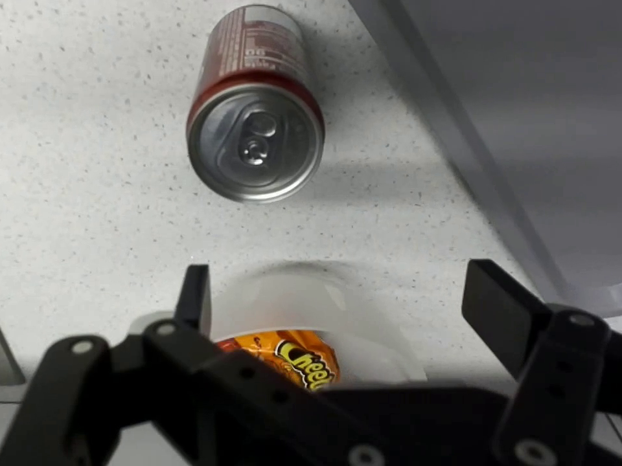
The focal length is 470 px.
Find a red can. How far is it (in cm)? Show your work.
Position in the image: (253, 104)
Edge pixels: (187, 121), (313, 90)
Apparent size = √((313 − 187)² + (121 − 90)²) = 130 px
True size ≈ 4.9 cm
Depth = focal length × true size ÷ apparent size = 470 × 4.9 ÷ 130 = 17.7 cm
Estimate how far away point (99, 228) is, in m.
0.35
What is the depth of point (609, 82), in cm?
26.9
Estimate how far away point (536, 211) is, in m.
0.33
